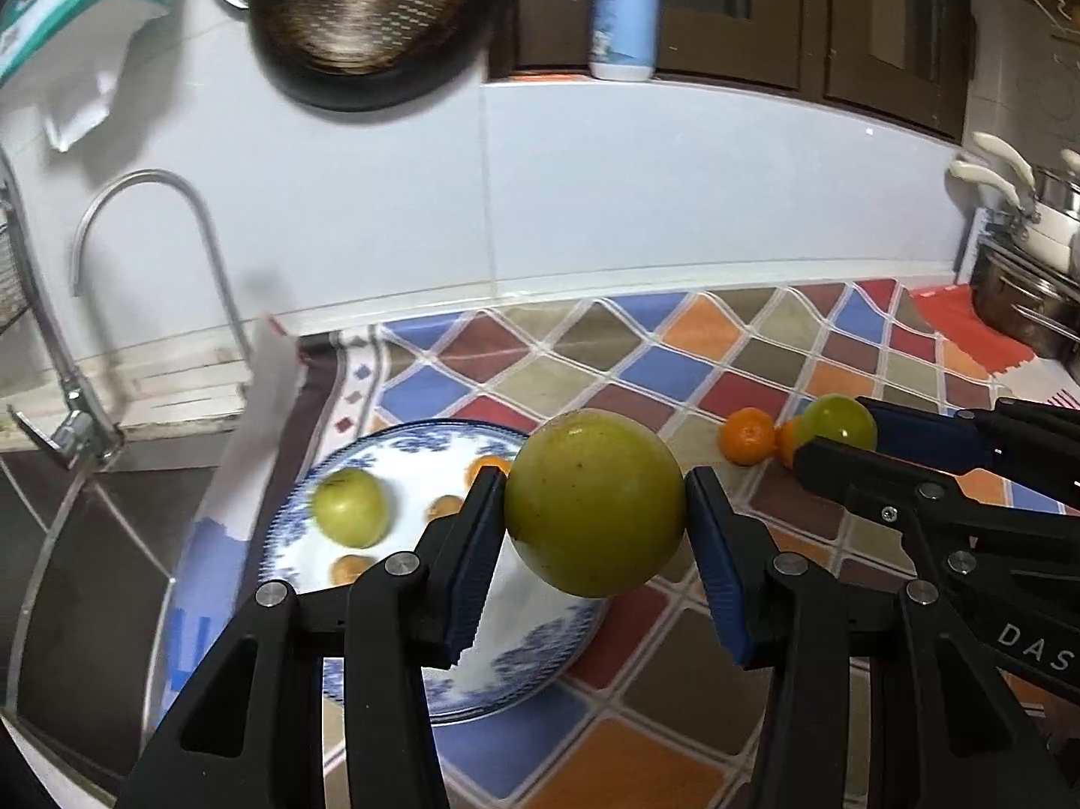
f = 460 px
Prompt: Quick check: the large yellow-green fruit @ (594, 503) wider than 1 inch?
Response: Yes

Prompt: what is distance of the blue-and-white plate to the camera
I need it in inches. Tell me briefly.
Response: Roughly 9.4 inches from the viewpoint.

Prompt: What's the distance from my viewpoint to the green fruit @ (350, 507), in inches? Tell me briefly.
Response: Somewhere near 9.0 inches.

